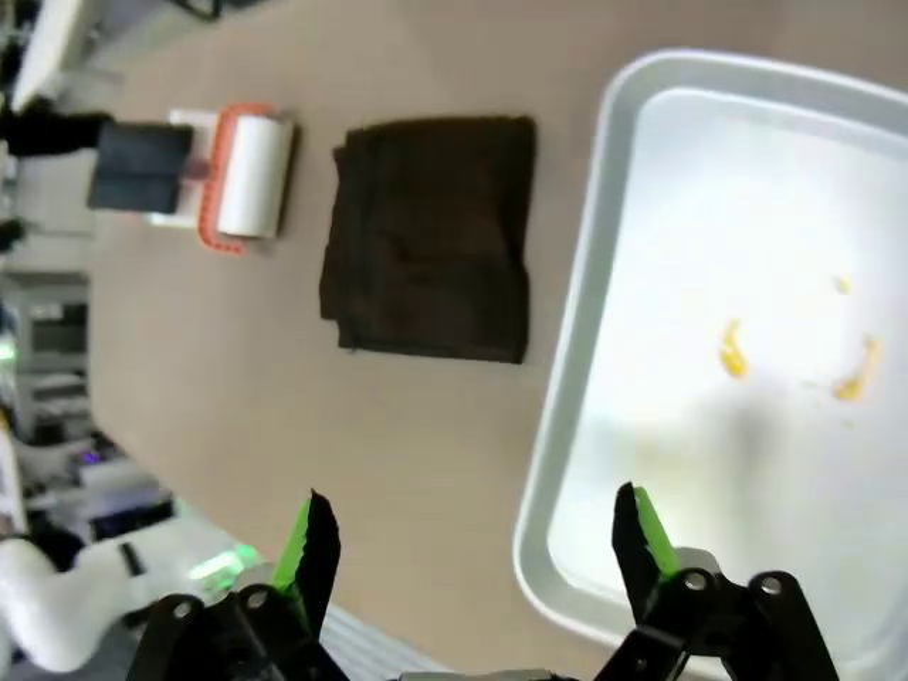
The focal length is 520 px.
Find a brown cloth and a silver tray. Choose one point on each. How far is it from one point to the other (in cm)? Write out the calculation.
Brown cloth: at (423, 275), depth ≈ 35.2 cm
Silver tray: at (742, 247), depth ≈ 25.8 cm
Offset in the image plane ≈ 18.4 cm
Depth offset = 35.2 - 25.8 = 9.4 cm
Distance = √(offset in the image plane² + depth offset²) = √(18.4² + 9.4²) = 20.7 cm
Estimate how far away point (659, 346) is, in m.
0.285
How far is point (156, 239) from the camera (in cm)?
55.9
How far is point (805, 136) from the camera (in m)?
0.232
